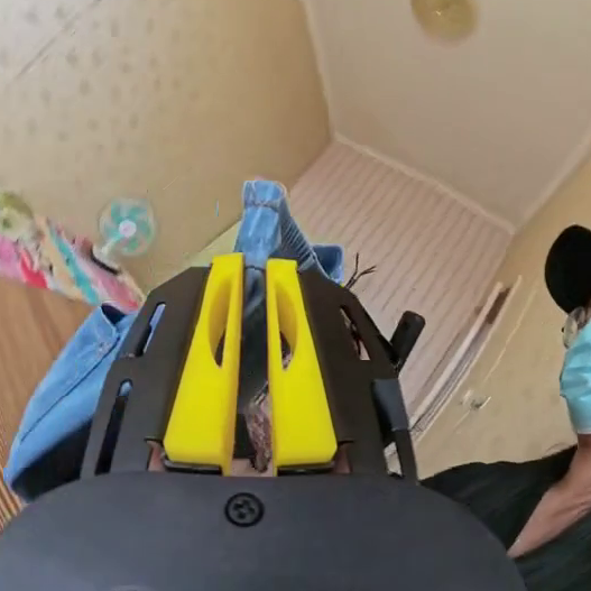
Prompt: Q: distance between the surface at (222, 109) and the surface at (178, 179)?
Response: About 1.8 feet

Prompt: Checking: how far is the surface at (421, 238) from my camera right now?
Response: About 8.8 feet

Prompt: Distance from camera: which is greater, the surface at (222, 109) or the surface at (184, 15)?
Response: The surface at (222, 109)

Prompt: Work out how far the surface at (178, 179) is from the camera's viewpoint.
Response: About 6.0 feet

Prompt: Estimate the distance that separates the surface at (412, 380) and the surface at (458, 255).
Response: About 3.8 feet

Prompt: How long would a straight line from the surface at (421, 238) to the surface at (184, 15) be?
Response: About 8.0 feet

Prompt: depth check: the surface at (458, 255) beyond the surface at (274, 57)? (Y/N)
Response: Y

